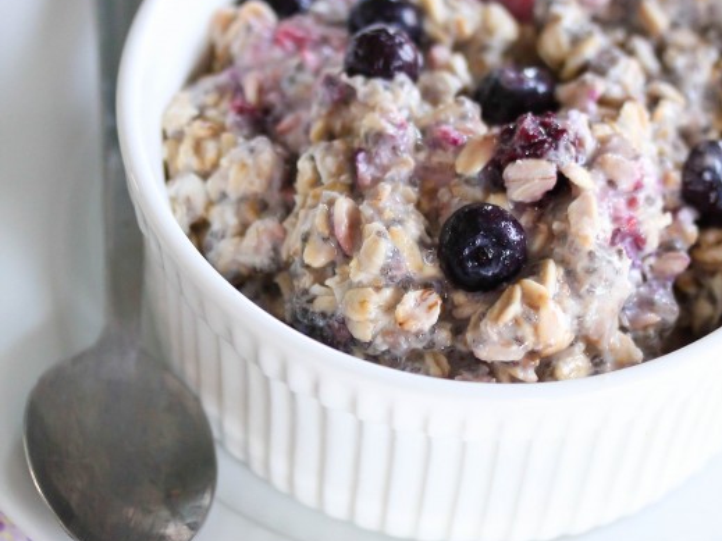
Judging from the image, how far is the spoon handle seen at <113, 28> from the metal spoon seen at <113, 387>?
Just about 8.3 cm.
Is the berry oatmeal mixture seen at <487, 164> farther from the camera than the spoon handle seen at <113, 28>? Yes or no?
no
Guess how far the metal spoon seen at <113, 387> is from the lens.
About 34.1 cm.
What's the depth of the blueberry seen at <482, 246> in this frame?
Roughly 31.9 cm from the viewpoint.
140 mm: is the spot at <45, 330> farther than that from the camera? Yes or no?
yes
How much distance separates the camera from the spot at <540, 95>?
It's roughly 35.2 cm from the lens.
